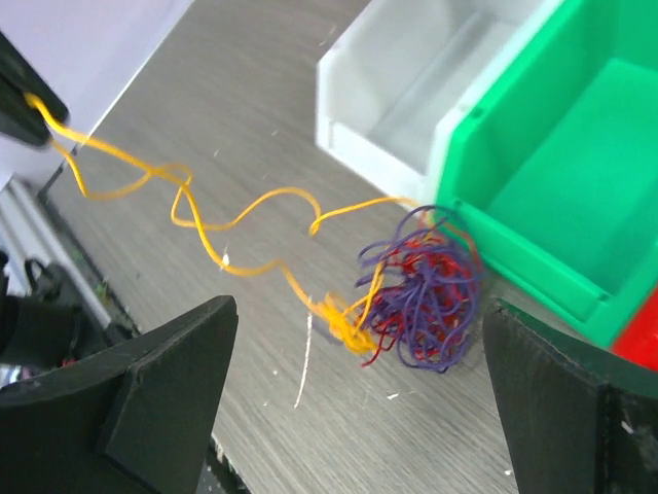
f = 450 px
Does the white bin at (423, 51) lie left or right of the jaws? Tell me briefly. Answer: From the hand's current position, the white bin at (423, 51) is to the right.
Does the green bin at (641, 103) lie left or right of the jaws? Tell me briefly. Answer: From the hand's current position, the green bin at (641, 103) is to the right.
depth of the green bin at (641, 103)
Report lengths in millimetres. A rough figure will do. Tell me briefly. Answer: Seen from the camera, the green bin at (641, 103) lies at a depth of 279 millimeters.
